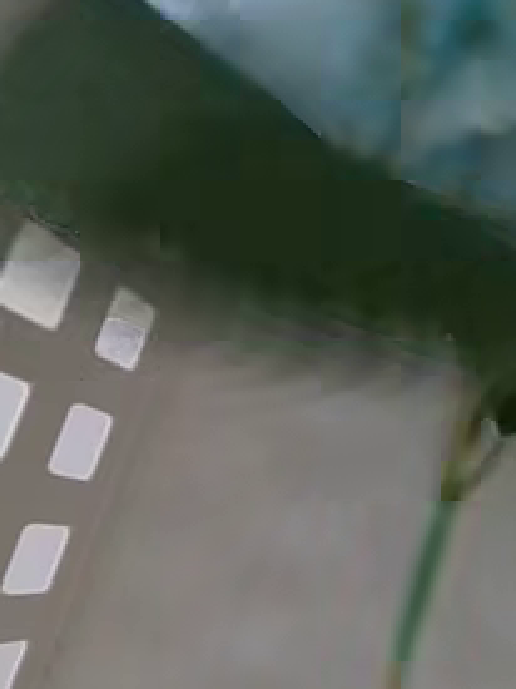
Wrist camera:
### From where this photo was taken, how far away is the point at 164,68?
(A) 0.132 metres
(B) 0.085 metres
A

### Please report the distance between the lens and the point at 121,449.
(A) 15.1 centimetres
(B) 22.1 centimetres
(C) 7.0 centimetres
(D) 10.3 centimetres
B

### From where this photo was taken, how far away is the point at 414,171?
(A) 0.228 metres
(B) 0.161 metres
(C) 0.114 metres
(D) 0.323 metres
B

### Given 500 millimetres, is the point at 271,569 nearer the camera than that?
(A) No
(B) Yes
B

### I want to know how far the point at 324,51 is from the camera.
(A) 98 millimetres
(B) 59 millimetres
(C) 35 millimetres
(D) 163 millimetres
D

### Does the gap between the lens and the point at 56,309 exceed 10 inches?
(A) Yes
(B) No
B

